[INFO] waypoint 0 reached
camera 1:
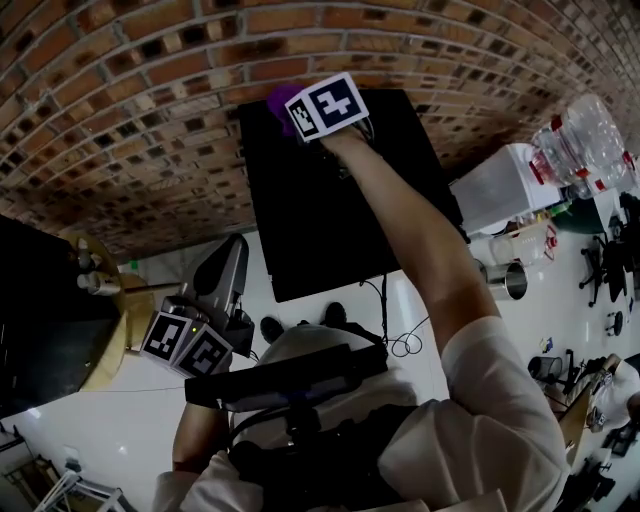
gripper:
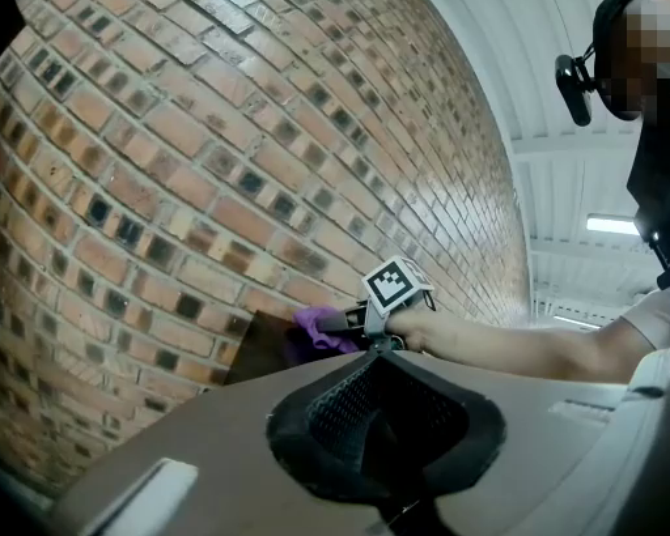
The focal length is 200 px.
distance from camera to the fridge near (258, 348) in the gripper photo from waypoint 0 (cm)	30.0
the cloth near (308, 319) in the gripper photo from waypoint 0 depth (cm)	35.8
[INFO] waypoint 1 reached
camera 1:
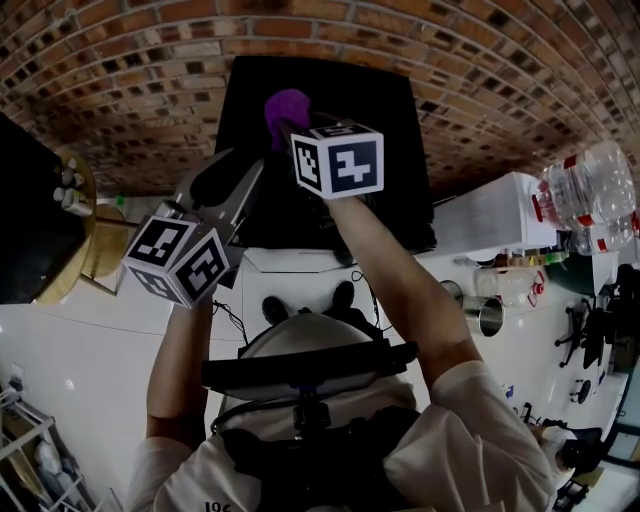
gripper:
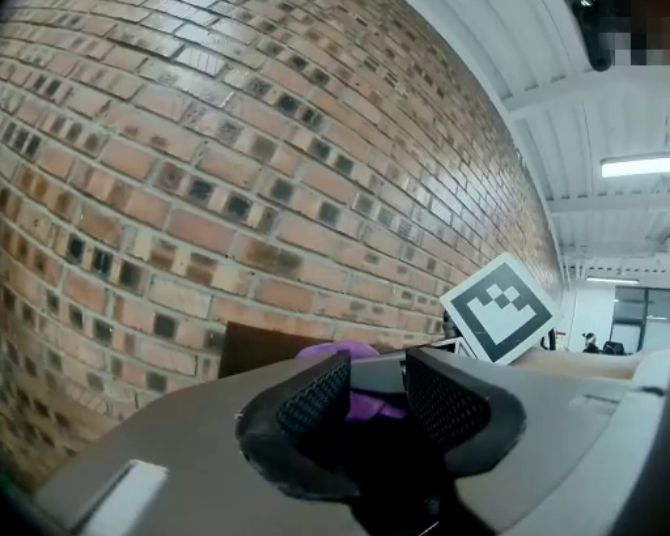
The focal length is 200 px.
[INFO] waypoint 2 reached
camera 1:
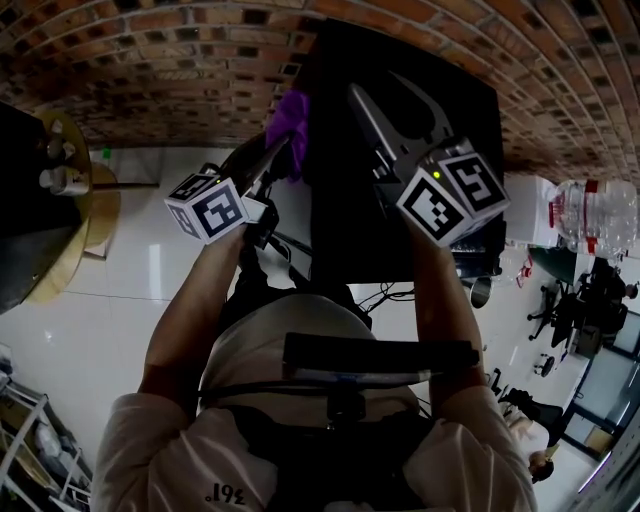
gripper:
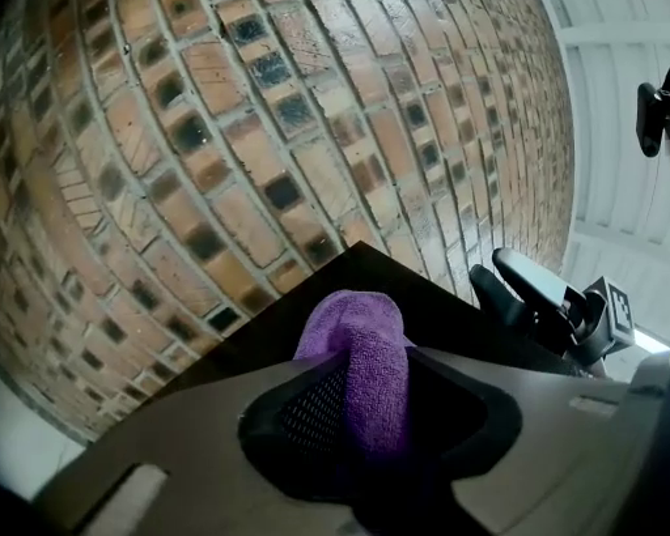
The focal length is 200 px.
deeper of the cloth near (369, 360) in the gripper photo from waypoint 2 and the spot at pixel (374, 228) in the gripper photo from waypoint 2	spot at pixel (374, 228) in the gripper photo from waypoint 2
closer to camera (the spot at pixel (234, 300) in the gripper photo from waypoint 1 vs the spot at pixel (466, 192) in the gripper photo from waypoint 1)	spot at pixel (234, 300) in the gripper photo from waypoint 1
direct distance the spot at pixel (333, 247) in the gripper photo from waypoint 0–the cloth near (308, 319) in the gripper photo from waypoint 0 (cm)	16.8
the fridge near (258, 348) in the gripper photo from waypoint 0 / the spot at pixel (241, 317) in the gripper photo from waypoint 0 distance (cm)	10.4
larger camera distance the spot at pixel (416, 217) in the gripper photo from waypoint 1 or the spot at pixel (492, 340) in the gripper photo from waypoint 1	spot at pixel (416, 217) in the gripper photo from waypoint 1
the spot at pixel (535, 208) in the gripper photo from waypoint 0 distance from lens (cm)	157.1
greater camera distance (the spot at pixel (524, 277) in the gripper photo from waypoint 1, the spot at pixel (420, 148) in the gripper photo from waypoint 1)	spot at pixel (420, 148) in the gripper photo from waypoint 1
